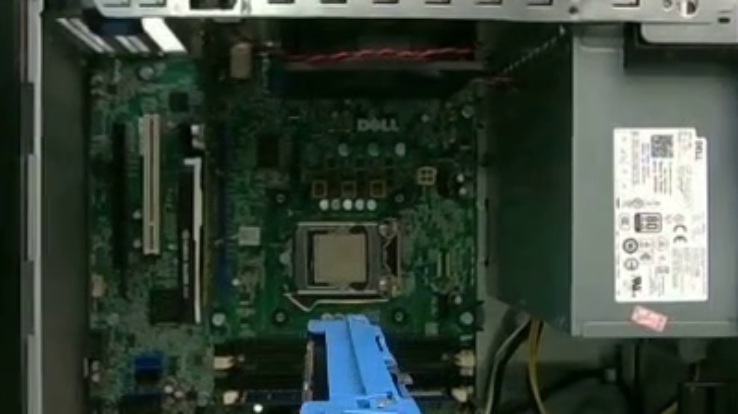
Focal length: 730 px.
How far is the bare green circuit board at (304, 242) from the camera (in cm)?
45.7
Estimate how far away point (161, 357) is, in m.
0.456
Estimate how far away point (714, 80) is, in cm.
32.5
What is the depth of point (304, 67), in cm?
31.9
